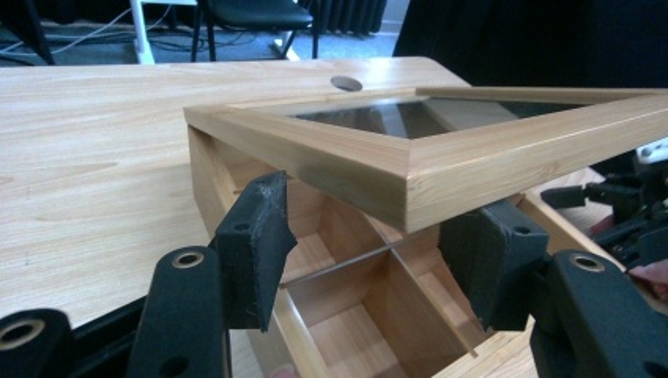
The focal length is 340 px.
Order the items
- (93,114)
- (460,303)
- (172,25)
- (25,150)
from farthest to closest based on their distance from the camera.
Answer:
(172,25)
(93,114)
(25,150)
(460,303)

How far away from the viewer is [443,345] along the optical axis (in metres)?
0.18

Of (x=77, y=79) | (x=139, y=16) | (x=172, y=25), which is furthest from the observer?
(x=172, y=25)

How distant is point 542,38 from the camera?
1.22 meters

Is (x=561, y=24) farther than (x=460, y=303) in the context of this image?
Yes

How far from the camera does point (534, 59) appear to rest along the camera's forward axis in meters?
1.26

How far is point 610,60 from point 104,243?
4.529ft

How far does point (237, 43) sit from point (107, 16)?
0.65 m

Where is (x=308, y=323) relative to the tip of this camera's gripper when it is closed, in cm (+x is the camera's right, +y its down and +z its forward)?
(-2.6, 8.1, 10.8)

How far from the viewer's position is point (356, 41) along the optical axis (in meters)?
2.36

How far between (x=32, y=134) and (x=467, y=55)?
1.59 meters

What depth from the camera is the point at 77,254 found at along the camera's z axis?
9.30 inches

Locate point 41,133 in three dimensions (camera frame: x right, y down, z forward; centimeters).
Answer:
(-27.1, -5.2, 31.5)

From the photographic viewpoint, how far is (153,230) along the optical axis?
0.26 metres

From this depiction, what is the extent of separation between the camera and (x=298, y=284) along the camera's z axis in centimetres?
17.5

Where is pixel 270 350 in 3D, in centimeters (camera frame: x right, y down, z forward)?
(-3.1, 8.2, 17.2)

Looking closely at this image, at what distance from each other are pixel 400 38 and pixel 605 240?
141.3 cm

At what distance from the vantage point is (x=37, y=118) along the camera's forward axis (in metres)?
0.33

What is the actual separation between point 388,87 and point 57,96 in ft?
1.40

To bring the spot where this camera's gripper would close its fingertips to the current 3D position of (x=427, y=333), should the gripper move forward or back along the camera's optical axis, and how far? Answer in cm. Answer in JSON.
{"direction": "forward", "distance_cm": 7.6}

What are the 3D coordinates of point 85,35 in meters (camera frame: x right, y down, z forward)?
(-1.211, -0.753, 1.661)

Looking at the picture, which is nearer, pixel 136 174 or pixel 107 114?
pixel 136 174

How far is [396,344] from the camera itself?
0.22m

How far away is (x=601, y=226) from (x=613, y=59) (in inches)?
40.16

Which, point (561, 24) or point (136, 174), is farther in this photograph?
point (561, 24)

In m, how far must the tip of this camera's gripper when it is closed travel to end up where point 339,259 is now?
0.16

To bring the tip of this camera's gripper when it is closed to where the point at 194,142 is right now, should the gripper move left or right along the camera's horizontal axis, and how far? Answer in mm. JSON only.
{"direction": "left", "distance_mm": 108}
